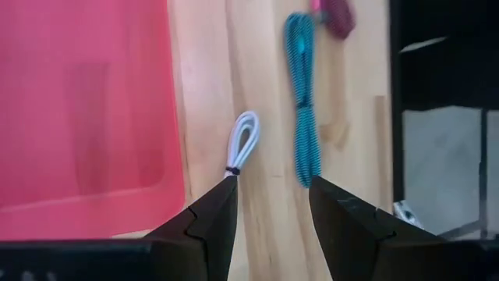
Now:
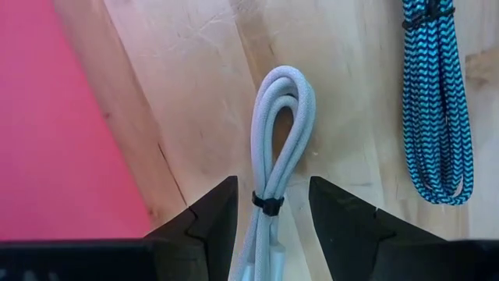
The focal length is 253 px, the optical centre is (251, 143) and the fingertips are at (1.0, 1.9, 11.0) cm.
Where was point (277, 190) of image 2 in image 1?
[238, 164]
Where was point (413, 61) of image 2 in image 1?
[298, 123]
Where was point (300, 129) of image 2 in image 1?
[252, 139]
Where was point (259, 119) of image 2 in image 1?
[235, 134]
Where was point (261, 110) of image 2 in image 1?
[237, 130]
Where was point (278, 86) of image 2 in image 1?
[246, 119]
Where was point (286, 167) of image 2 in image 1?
[244, 157]
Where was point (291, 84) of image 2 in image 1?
[251, 119]
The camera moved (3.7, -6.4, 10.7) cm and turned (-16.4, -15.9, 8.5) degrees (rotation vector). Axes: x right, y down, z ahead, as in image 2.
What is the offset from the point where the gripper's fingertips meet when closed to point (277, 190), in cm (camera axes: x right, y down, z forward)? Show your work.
Match in image 1: (238, 164)
Lens distortion: small
Without the rotation = (238, 164) rotated by (16.4, 15.9, -8.5) degrees = (308, 87)
Shift in y = 87 − 190 = -103 px
Pixels from centre = 87 − 143 = -56 px
Depth = (focal length × move down − pixels from centre × move ahead) / shift = (253 × (-6.4) − (-56) × 10.7) / (-103) = (-1619.2 − (-599.2)) / (-103) = -1020 / (-103) = 9.9 cm
Right of the camera = (x − centre x) × depth / focal length = (277 − 251) × 9.9 / 253 = 1.0 cm
Down from the camera = (y − centre y) × depth / focal length = (190 − 143) × 9.9 / 253 = 1.8 cm
From the fingertips = (right, down, depth) − fingertips = (1.0, 1.8, 9.9) − (1.0, 1.9, 11.0) = (0.0, -0.1, -1.1) cm
Between the fingers? yes
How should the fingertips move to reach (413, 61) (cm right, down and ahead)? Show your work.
Match in image 1: (298, 123)
Lens distortion: small
Without the rotation = (298, 123) rotated by (16.4, 15.9, -8.5) degrees = (374, 26)
Shift in x = 374 − 413 = -39 px
Pixels from centre = 374 − 251 = 123 px
Depth = (focal length × move right − pixels from centre × move ahead) / shift = (253 × 3.7 − 123 × 10.7) / (-39) = (936.1 − 1316.1) / (-39) = -380 / (-39) = 9.7 cm
Right of the camera = (x − centre x) × depth / focal length = (413 − 251) × 9.7 / 253 = 6.2 cm
Down from the camera = (y − centre y) × depth / focal length = (61 − 143) × 9.7 / 253 = -3.1 cm
From the fingertips = (right, down, depth) − fingertips = (6.2, -3.1, 9.7) − (1.0, 1.9, 11.0) = (5.2, -5.0, -1.3) cm
Between the fingers? no
